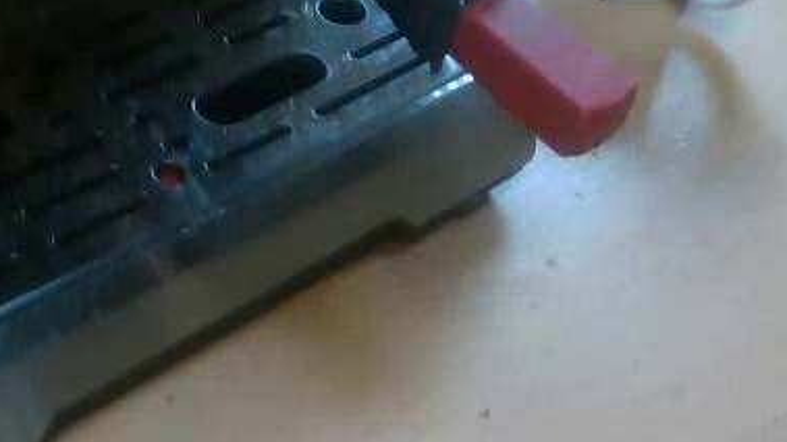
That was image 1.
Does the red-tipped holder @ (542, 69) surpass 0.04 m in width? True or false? false
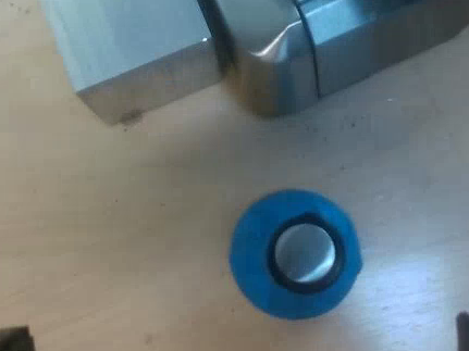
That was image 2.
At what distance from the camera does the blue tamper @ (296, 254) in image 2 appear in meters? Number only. 0.194
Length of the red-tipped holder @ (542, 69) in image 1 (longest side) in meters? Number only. 0.049
